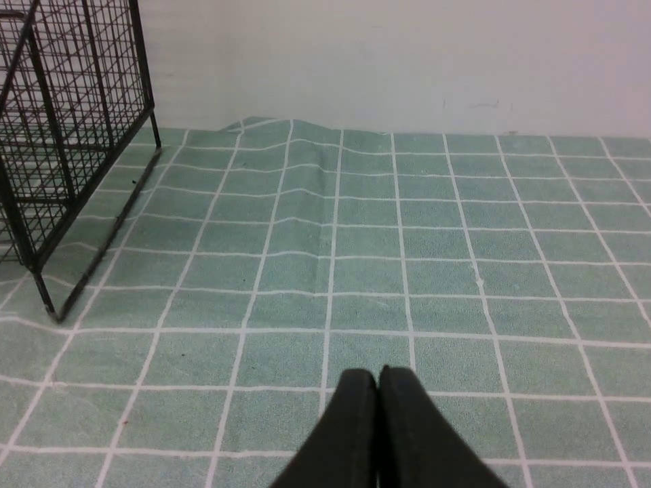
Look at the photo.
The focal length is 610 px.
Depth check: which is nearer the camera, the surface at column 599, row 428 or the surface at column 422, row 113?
surface at column 599, row 428
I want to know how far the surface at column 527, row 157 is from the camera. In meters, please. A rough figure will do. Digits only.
0.54
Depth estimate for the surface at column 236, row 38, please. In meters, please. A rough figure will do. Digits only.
0.54
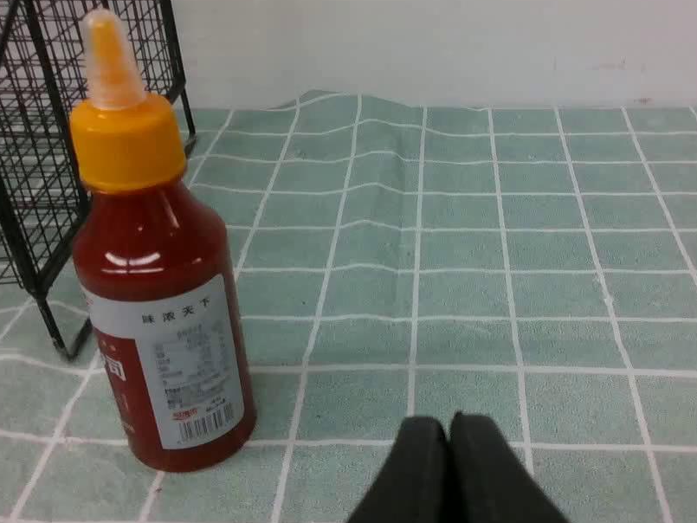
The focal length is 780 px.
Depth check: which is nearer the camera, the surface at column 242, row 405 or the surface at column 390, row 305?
surface at column 242, row 405
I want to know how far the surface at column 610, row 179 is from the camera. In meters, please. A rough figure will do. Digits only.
0.48
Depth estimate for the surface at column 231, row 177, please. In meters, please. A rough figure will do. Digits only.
0.49
